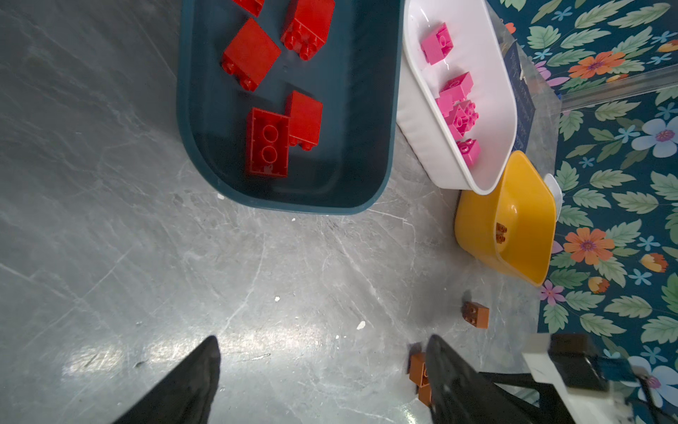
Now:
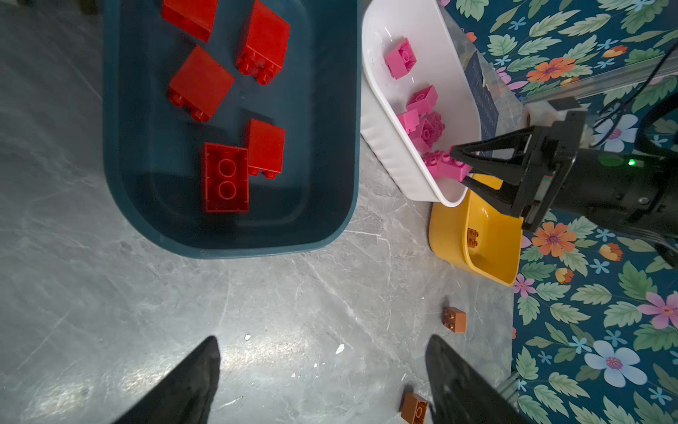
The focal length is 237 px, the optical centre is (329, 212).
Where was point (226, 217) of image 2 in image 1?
[265, 182]
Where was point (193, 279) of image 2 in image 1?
[233, 237]
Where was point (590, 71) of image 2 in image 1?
[642, 67]
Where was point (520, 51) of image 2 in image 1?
[563, 44]
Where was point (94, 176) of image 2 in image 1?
[156, 132]
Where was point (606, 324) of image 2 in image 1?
[644, 340]
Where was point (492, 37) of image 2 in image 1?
[533, 29]
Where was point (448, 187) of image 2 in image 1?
[480, 174]
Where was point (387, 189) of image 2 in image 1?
[416, 175]
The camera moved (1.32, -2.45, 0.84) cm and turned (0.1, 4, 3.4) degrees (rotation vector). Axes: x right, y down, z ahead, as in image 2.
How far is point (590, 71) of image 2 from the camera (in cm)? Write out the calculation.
Same point in image 1: (642, 67)
Lens distortion: small, but non-square pixels can throw off triangulation
Depth by eye ≈ 57.3 cm
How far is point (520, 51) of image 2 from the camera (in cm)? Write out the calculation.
Same point in image 1: (563, 44)
Lens distortion: small, but non-square pixels can throw off triangulation
Depth by eye ≈ 53.2 cm
